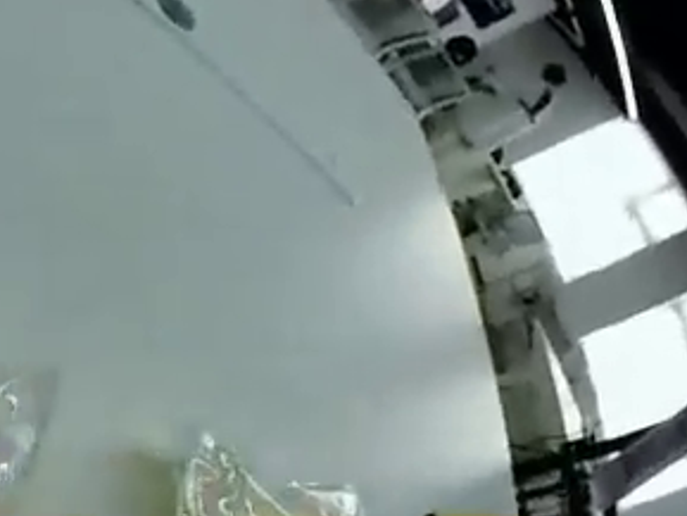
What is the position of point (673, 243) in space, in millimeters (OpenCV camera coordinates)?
(3507, -206, 4470)

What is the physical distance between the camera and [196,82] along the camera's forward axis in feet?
1.060

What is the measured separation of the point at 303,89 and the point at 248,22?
9.3 centimetres

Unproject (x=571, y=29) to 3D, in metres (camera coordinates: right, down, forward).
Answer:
(3.225, -3.107, 5.902)

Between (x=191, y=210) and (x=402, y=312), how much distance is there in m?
0.286

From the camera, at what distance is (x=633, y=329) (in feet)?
14.329

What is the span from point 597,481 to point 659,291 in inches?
179.62

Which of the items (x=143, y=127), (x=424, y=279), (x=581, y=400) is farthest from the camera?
(x=581, y=400)

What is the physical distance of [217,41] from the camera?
0.381 m

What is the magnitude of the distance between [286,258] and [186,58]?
159 millimetres

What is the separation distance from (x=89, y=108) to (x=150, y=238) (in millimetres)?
75

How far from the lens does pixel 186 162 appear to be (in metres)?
0.274

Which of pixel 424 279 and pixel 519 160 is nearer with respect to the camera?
pixel 424 279

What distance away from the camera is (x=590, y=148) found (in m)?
5.338

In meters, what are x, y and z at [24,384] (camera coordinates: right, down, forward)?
(-0.104, 0.041, 0.138)

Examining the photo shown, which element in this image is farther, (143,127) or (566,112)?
(566,112)

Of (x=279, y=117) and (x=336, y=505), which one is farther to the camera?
(x=279, y=117)

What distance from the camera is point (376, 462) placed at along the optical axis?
33.0 cm

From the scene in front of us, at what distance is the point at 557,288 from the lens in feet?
16.102

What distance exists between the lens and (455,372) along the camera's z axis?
0.586 meters

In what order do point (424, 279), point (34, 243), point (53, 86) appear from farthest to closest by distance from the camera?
point (424, 279) → point (53, 86) → point (34, 243)

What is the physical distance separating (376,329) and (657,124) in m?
5.894

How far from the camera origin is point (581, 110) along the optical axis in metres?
5.571
